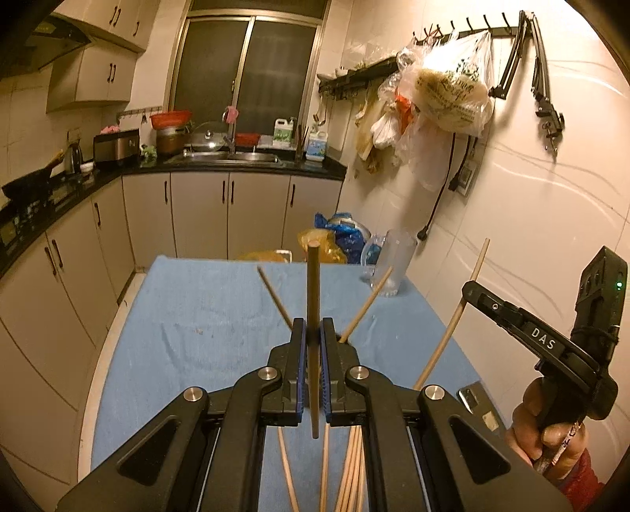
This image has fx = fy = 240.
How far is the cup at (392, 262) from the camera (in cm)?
58.8
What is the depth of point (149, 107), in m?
1.25
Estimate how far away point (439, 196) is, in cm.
69.9
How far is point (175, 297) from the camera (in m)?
0.45
